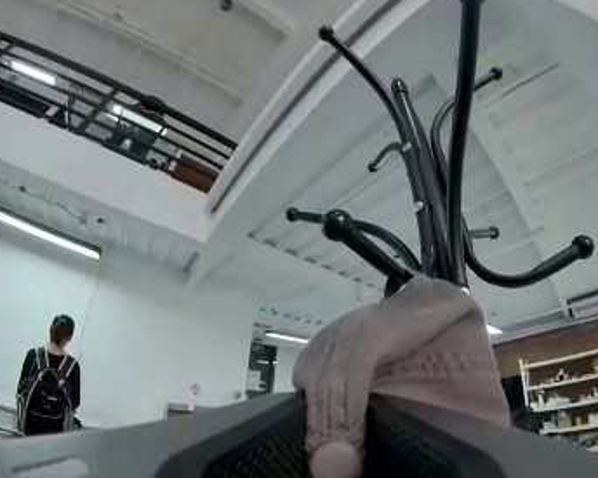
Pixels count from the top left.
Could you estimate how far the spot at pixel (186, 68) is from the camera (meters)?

3.91 m

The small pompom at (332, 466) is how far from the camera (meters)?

0.08 m

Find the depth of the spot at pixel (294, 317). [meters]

3.98 m

